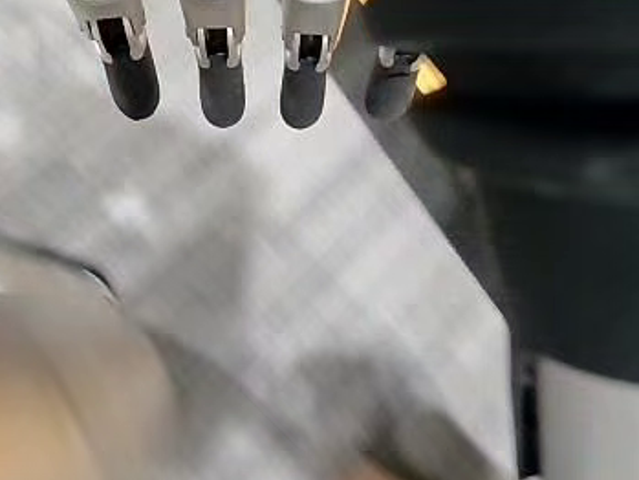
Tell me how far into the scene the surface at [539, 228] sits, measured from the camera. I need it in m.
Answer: Estimated at 0.062 m.
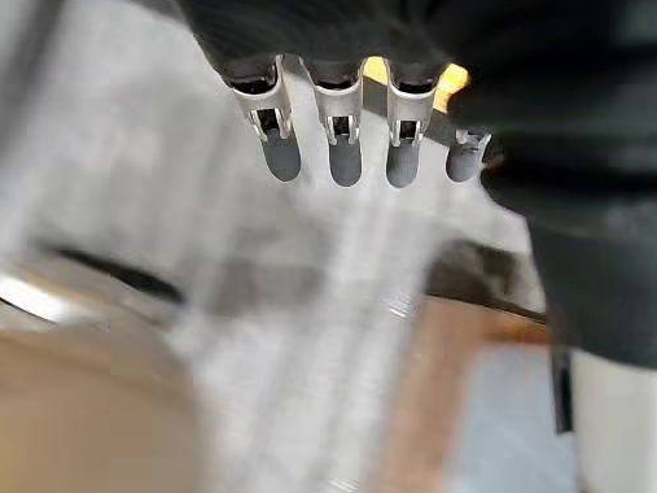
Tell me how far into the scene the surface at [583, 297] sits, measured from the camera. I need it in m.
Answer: Estimated at 0.057 m.
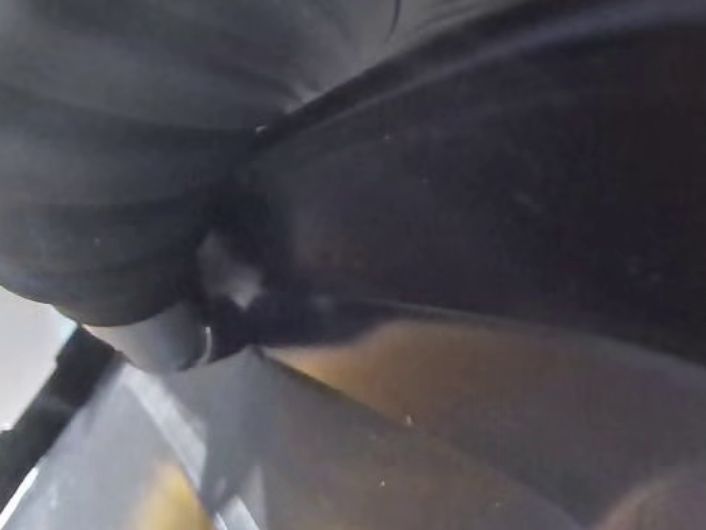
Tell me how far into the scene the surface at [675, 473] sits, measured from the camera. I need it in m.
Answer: Estimated at 0.082 m.
